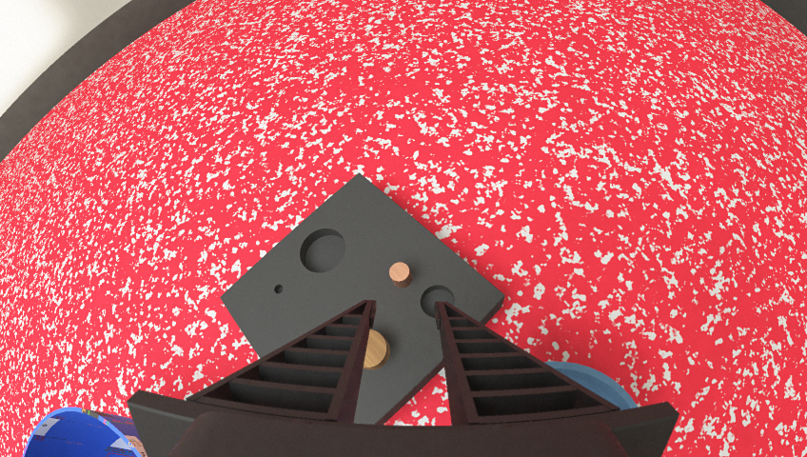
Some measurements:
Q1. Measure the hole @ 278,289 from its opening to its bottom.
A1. 0.5 centimetres

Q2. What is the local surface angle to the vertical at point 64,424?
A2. 1 degree

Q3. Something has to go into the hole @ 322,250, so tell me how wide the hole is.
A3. 3.1 centimetres

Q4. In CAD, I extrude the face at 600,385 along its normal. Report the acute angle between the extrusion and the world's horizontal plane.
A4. 19 degrees

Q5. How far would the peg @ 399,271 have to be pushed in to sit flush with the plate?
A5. 1.2 centimetres

